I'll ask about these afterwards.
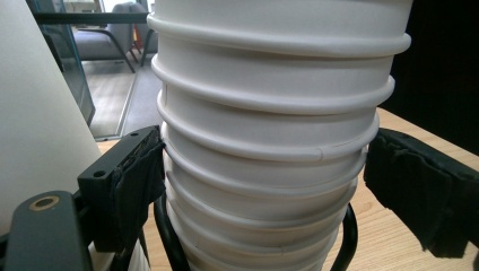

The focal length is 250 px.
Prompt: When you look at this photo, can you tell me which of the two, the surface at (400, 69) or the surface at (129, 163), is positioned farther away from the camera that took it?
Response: surface at (400, 69)

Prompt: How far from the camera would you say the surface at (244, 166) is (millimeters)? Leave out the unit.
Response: 62

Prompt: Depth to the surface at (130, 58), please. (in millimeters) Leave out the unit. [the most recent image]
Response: 3495

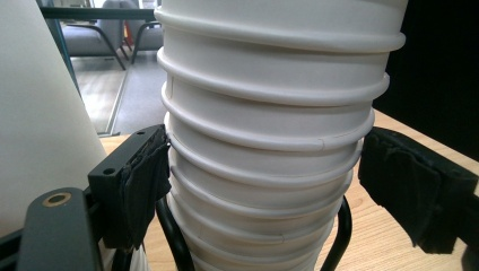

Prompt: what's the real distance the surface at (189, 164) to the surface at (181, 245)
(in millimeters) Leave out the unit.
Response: 35

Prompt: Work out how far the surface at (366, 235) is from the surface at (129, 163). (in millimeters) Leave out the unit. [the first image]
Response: 272

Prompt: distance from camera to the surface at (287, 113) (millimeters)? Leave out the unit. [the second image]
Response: 61

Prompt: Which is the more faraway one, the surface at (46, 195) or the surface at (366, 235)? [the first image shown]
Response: surface at (366, 235)

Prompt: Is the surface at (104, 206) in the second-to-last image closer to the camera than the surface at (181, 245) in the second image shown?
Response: Yes

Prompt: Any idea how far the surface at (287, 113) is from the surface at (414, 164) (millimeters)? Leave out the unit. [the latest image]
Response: 46

